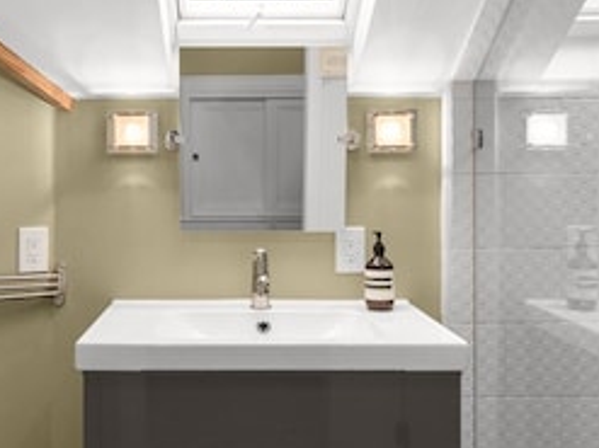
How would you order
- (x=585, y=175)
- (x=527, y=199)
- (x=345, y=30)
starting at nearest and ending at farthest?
1. (x=585, y=175)
2. (x=527, y=199)
3. (x=345, y=30)

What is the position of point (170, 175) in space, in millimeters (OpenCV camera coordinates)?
(-369, -139, 2273)

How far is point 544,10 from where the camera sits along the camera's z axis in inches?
69.6

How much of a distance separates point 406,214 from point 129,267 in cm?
79

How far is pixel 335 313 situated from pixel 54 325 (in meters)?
0.78

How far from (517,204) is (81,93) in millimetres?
1199

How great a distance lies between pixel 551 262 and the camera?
1.77 m

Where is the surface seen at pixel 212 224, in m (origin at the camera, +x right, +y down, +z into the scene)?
(-0.25, 0.00, 2.27)

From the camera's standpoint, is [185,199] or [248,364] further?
[185,199]

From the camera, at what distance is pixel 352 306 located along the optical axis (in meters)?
2.29

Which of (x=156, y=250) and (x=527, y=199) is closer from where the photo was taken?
(x=527, y=199)

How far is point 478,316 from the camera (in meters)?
2.26

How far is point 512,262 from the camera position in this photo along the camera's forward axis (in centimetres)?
201

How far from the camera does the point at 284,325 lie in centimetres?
218

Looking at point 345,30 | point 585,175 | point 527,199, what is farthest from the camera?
point 345,30

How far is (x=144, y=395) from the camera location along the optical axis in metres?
1.70

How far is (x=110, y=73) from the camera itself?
2164 millimetres

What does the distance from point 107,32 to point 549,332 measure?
49.5 inches

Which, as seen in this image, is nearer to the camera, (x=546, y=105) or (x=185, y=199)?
(x=546, y=105)

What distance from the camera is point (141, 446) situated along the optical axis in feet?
5.57

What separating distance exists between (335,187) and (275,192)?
0.55 feet

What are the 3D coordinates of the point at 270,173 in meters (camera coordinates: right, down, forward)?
(-0.09, -0.14, 2.26)

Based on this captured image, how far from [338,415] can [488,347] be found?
2.08ft
